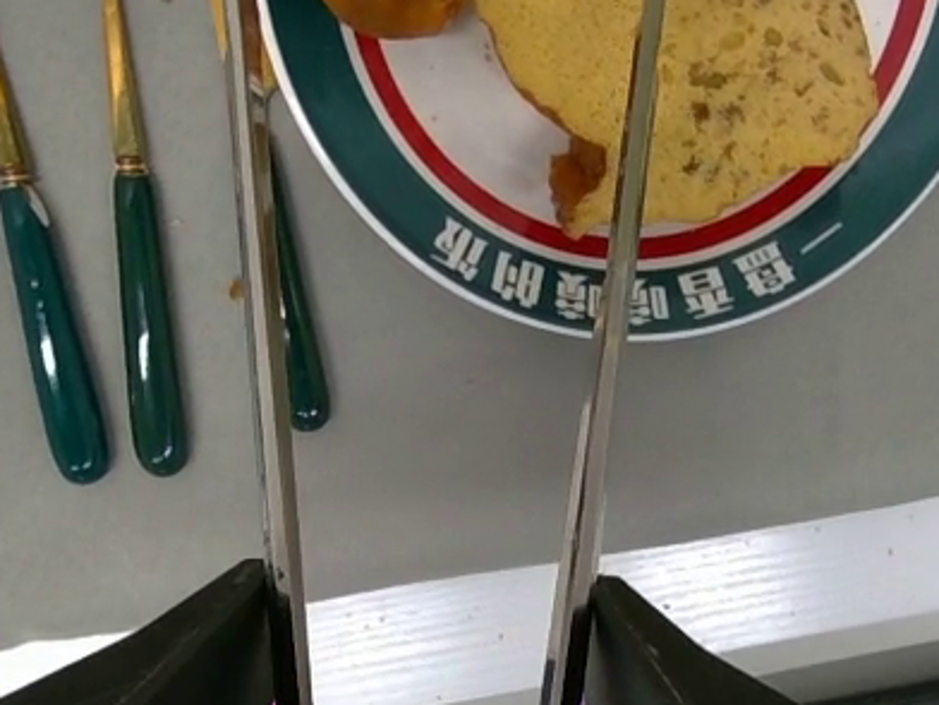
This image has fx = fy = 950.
**Which direction, right or left, would you tug the bread at 765,99 to get it nearer the middle of the image?**
left

**Suppose a sheet of paper hides the photo's left half. Would most of the bread at 765,99 be hidden?**
no

